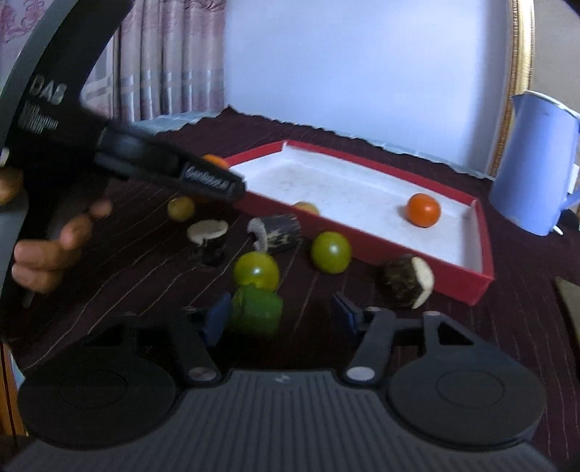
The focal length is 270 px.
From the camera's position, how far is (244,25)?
955 millimetres

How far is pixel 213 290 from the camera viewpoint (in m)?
0.188

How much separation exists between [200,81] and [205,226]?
1.210m

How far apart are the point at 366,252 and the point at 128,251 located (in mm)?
208

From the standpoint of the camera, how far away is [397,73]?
72.6 centimetres

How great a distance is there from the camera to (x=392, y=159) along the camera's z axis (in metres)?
0.503

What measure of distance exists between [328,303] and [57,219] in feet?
0.582

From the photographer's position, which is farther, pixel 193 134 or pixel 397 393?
pixel 193 134

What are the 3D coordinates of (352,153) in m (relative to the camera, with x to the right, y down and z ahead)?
(0.143, -0.155, 0.512)

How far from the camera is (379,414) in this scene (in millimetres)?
42

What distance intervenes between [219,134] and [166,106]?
0.625 metres

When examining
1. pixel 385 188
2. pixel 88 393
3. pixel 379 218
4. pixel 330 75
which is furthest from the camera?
pixel 330 75

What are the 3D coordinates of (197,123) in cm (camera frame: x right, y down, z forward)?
(-23.1, -29.6, 67.9)

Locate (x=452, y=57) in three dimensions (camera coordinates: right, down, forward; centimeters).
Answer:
(53.4, -54.1, 58.5)

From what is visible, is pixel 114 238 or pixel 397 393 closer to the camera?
pixel 397 393

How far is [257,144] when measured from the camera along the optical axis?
0.513 m

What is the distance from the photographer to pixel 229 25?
39.16 inches

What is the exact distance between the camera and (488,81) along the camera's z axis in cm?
54.7

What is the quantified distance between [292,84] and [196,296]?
1.018 m

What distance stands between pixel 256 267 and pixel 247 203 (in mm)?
108

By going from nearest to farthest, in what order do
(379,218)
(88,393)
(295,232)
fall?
(88,393), (295,232), (379,218)

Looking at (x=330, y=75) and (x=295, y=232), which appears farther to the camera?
(x=330, y=75)

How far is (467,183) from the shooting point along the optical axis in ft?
1.443
